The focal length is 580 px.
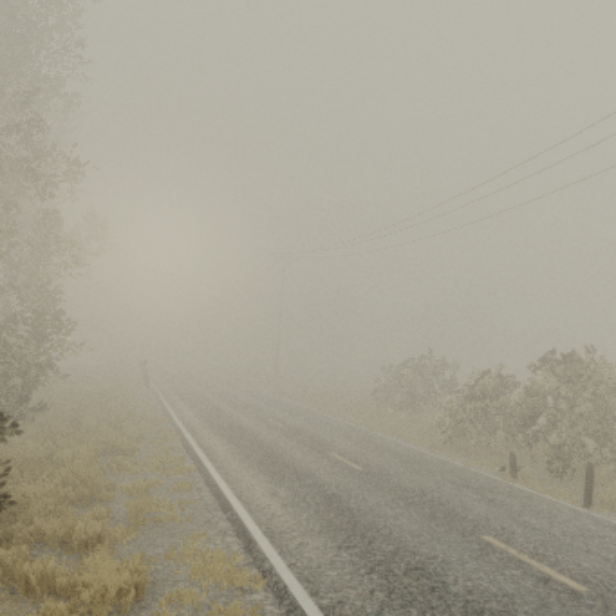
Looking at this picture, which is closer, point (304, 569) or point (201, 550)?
point (304, 569)

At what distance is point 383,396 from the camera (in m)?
32.3

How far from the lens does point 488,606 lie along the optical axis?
6605mm

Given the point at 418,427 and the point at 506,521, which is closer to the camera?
the point at 506,521

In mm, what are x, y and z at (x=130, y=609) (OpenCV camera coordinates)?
(-2121, 3636, 6567)

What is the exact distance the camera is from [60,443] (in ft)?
48.9

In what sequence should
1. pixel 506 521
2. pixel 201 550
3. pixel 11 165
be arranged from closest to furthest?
pixel 201 550 → pixel 506 521 → pixel 11 165

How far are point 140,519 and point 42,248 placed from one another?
1599cm

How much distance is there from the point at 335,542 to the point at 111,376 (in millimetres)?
33773

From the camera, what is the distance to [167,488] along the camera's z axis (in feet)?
40.4

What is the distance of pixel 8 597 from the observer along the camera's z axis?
6816 mm

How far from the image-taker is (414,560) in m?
8.02

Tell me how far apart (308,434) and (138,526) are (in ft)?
34.9

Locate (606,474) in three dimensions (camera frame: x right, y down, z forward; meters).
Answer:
(7.94, 4.50, 14.93)

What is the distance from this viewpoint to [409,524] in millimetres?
9715

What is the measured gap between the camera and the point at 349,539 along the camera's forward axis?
29.2 ft

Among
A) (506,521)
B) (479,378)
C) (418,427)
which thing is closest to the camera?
(506,521)

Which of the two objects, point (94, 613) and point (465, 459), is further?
point (465, 459)

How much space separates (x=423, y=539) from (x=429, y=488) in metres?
3.68

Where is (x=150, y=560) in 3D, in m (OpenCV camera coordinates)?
(-2.29, 3.71, 8.06)

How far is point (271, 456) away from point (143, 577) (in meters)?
8.70

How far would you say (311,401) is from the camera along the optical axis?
3378cm

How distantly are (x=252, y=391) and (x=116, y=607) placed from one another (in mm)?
31696
